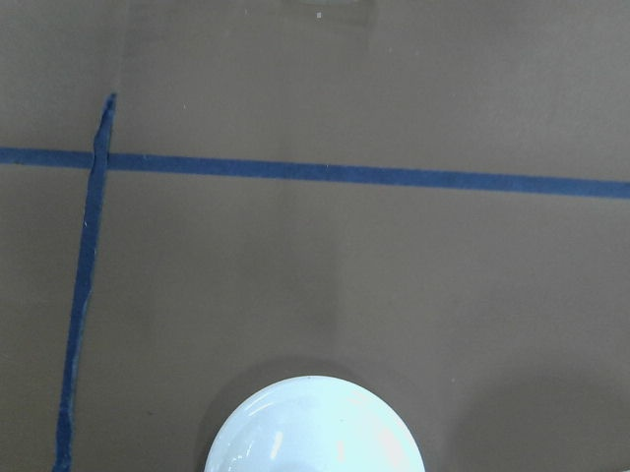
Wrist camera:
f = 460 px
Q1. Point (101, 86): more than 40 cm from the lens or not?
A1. no

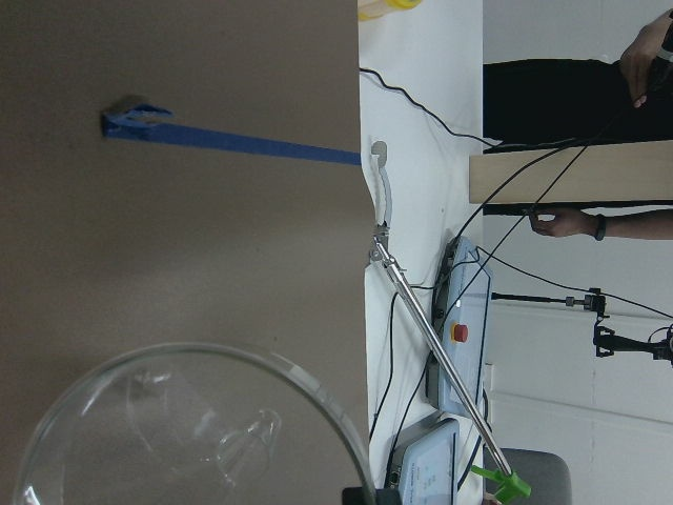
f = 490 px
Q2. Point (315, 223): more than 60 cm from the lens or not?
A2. no

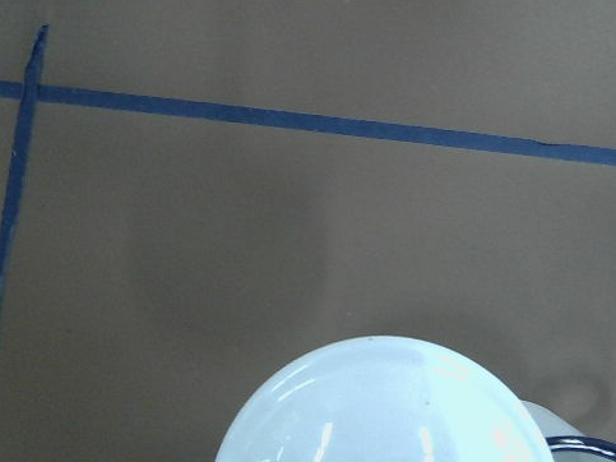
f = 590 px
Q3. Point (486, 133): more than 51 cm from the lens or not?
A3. no

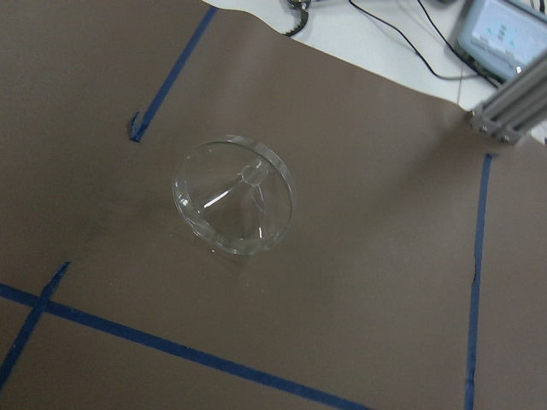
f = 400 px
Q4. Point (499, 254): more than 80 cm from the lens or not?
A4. no

